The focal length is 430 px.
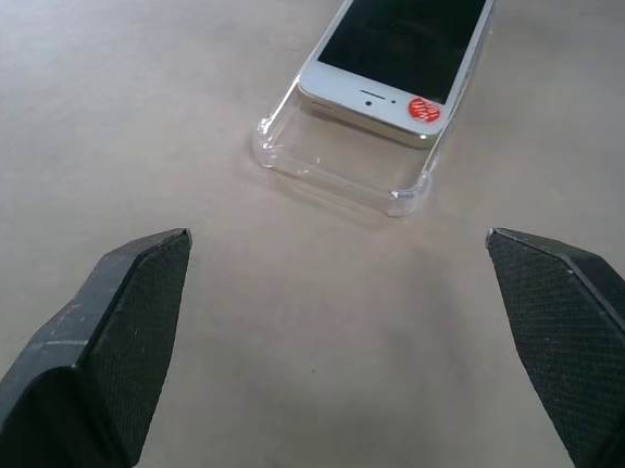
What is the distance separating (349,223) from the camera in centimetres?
14.3

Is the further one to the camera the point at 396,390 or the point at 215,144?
the point at 215,144

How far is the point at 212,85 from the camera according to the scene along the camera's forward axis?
17.2 centimetres

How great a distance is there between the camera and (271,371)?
4.54 inches

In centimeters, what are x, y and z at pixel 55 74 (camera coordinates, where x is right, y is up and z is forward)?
(-10.7, 6.7, 17.3)

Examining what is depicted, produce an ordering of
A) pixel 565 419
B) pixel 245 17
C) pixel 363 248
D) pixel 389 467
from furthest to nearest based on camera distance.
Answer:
pixel 245 17
pixel 363 248
pixel 389 467
pixel 565 419

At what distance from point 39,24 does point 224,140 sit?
114 millimetres

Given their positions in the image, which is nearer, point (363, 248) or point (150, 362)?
point (150, 362)

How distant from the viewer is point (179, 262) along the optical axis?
3.64 inches

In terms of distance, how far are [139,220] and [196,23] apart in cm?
10.6

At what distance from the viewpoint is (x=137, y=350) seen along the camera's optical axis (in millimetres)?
69

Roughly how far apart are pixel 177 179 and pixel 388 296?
8.2cm

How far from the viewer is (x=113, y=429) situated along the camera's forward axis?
6.1 cm

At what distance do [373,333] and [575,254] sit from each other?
0.061 metres

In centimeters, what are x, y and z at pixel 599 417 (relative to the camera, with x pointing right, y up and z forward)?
(4.3, -2.8, 6.5)

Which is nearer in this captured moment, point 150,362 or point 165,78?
point 150,362

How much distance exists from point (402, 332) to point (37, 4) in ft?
0.719

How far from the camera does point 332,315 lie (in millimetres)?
126

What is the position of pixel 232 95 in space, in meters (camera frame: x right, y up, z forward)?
(-0.032, 0.056, 0.169)

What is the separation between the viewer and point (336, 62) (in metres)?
0.163

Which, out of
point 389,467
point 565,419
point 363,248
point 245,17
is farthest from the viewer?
point 245,17

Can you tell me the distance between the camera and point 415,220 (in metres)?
0.143

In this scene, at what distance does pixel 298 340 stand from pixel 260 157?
0.067 meters
